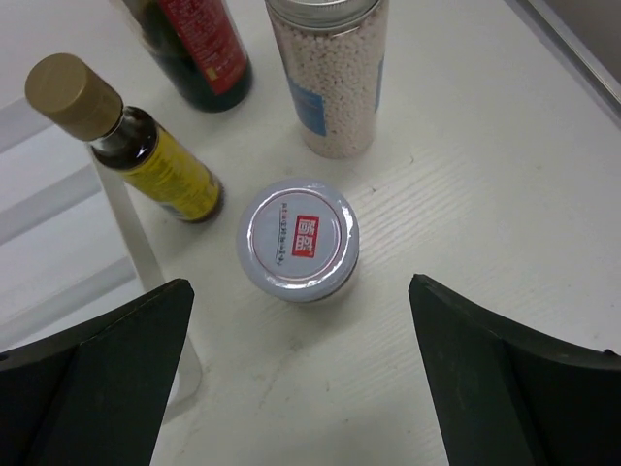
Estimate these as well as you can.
Question: Please report the distance between the lens and the dark bottle at [65, 91]. I need it in centimetres. A rough figure will do.
Answer: 15cm

Question: Looking at the white-lidded spice jar at [298, 237], how wide is it in centimetres? A rough figure will do.
Answer: 6cm

Question: How far apart, point to point, are the white-lidded spice jar at [298, 237] and the dark bottle at [65, 91] in centimetres? A rough figure will do.
Answer: 11cm

